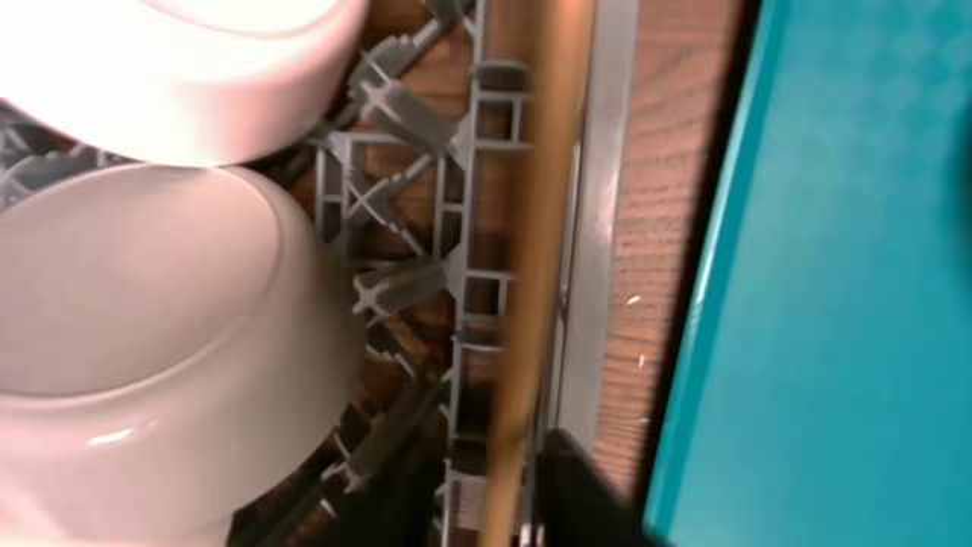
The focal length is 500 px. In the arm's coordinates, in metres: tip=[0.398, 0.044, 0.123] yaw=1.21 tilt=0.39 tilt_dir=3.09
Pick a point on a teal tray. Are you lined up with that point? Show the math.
Teal tray: pixel (814, 442)
Going straight down, the gripper lands at: (519, 325)
Offset right in the image ~ 0.127 m
Offset up in the image ~ -0.046 m
Image right, in the arm's axes = (cos(yaw), sin(yaw)) = (cos(1.21), sin(1.21)) = (0.353, 0.936)
Image up, in the arm's axes = (-sin(yaw), cos(yaw)) = (-0.936, 0.353)
Move = offset right * image right + offset up * image up = 0.127 * (0.353, 0.936) + (-0.046) * (-0.936, 0.353) = (0.088, 0.103) m
New position = tip + move = (0.398, 0.044) + (0.088, 0.103) = (0.486, 0.147) m
Length of the move = sqrt(0.088**2 + 0.103**2) = 0.135 m
Lined up (within 0.02 m)? 0.135 >= 0.02, so no
